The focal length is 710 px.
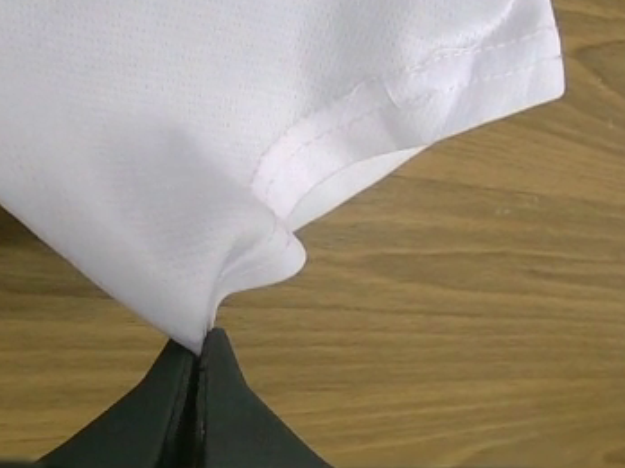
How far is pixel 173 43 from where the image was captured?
0.154 meters

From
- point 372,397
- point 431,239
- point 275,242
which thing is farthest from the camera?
point 372,397

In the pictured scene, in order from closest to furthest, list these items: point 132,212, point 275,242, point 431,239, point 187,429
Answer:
point 187,429 < point 132,212 < point 275,242 < point 431,239

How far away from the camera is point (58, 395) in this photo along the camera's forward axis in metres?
0.185

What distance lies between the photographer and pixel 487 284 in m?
0.250

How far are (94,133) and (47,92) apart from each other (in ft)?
0.042

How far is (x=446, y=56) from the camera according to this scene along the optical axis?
168 millimetres

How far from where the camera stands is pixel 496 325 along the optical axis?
26.4 centimetres

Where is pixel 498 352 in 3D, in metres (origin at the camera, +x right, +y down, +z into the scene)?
(0.069, 0.045, 0.273)

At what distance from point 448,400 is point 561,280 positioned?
0.061 meters

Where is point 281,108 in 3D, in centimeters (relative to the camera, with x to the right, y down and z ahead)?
(-0.8, -3.0, 17.2)

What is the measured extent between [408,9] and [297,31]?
0.025 metres

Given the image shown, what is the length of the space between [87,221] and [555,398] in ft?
0.775

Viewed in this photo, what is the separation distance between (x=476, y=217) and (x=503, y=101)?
0.066m

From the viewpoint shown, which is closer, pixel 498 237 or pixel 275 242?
pixel 275 242

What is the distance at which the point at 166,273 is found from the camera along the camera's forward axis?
5.76 inches

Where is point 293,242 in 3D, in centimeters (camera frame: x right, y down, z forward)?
(-0.5, 0.2, 17.8)

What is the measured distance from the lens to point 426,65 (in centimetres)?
16.8

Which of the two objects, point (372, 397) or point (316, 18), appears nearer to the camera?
point (316, 18)

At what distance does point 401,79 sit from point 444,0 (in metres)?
0.019

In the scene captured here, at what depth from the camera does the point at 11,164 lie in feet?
0.447

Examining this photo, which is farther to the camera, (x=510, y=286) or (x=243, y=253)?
(x=510, y=286)

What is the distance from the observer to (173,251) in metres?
0.148
